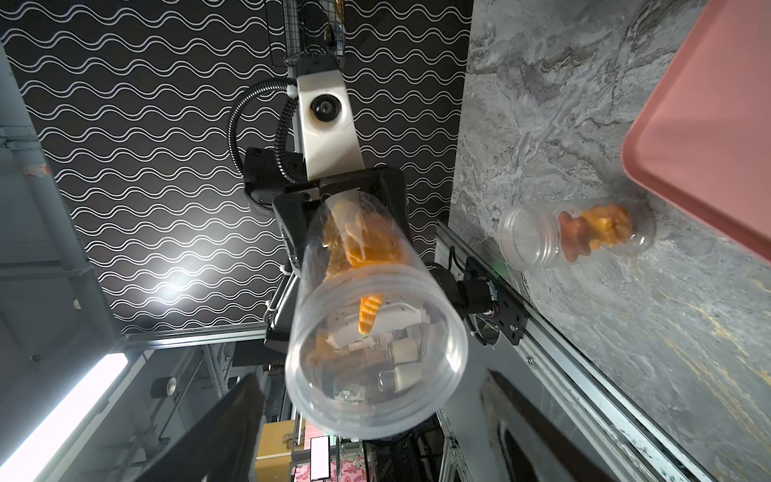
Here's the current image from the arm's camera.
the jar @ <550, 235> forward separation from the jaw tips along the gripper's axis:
6.4 in
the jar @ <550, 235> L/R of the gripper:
right
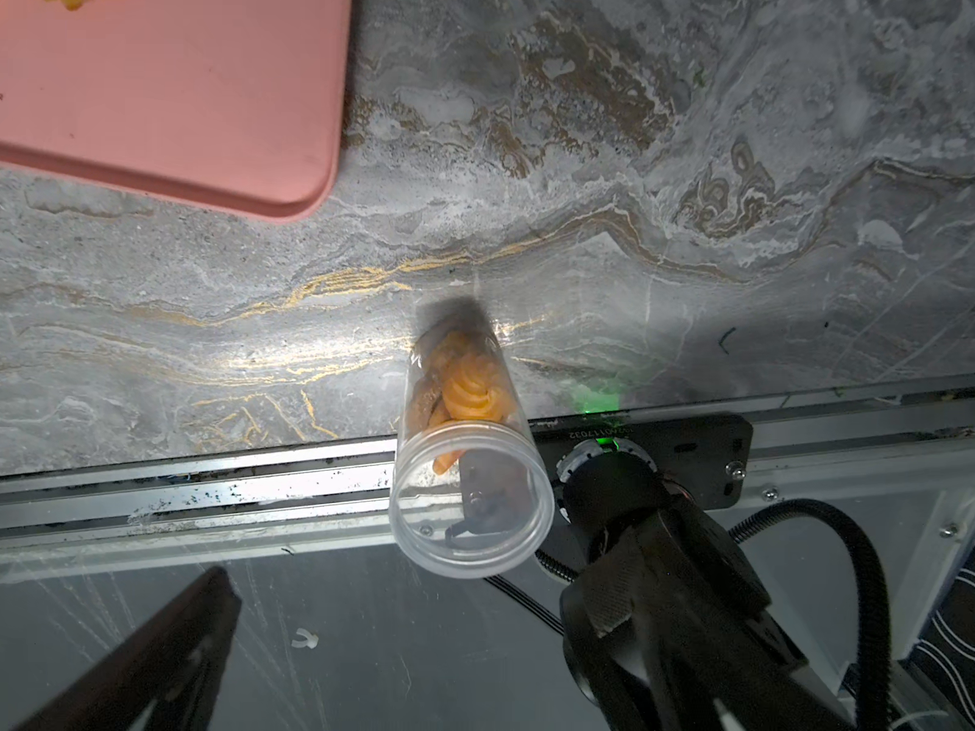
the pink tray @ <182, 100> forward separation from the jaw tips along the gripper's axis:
7.0 in
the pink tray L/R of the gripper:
left
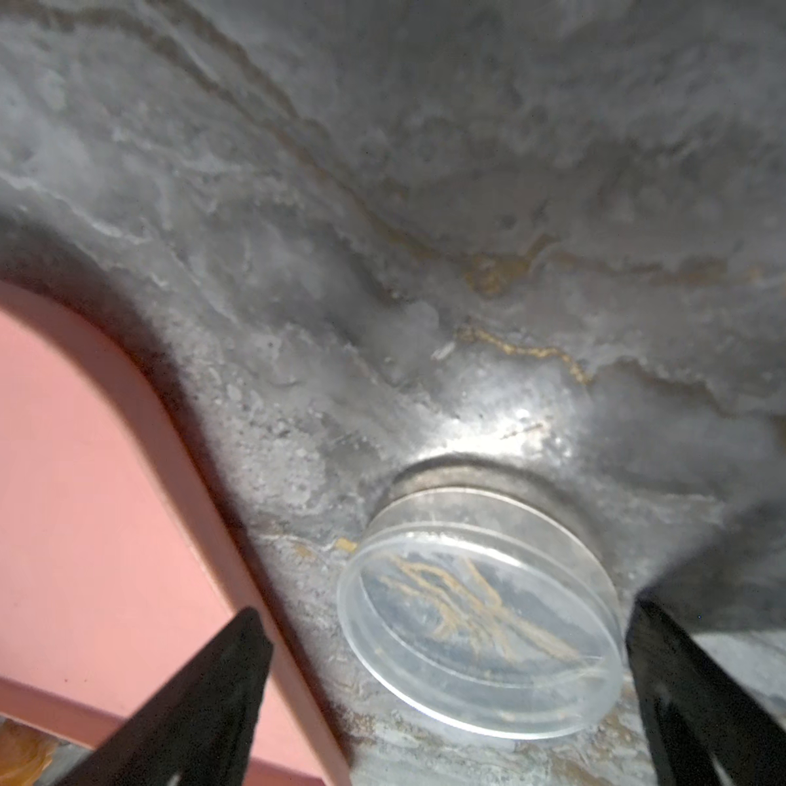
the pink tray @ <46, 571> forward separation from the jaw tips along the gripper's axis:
2.1 in
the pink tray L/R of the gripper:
left
